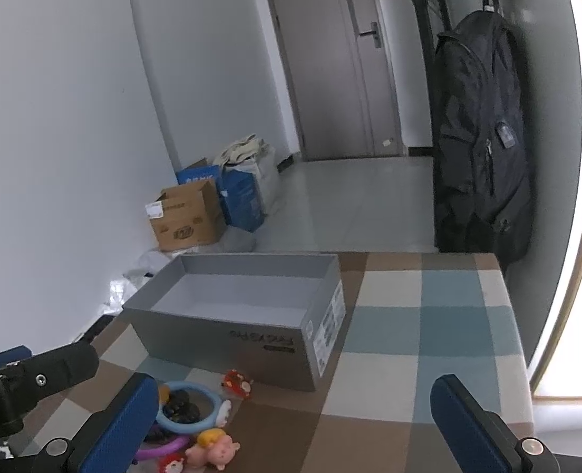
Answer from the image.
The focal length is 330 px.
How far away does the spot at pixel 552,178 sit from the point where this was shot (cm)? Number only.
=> 32.3
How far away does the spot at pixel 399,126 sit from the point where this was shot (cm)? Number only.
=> 229.1
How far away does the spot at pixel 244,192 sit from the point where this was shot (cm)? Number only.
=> 149.8
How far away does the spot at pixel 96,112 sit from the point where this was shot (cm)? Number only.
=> 102.4
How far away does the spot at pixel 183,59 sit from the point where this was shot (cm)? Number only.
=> 146.3
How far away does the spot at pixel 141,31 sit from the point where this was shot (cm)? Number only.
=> 118.2
